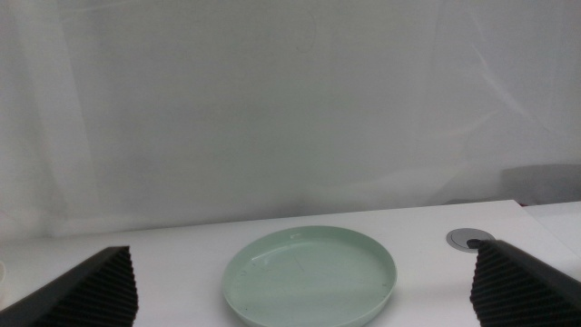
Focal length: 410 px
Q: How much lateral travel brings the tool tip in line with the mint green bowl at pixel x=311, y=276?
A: 1.8 cm to the right.
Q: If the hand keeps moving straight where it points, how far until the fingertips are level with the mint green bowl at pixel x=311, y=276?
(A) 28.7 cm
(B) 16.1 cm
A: (A) 28.7 cm
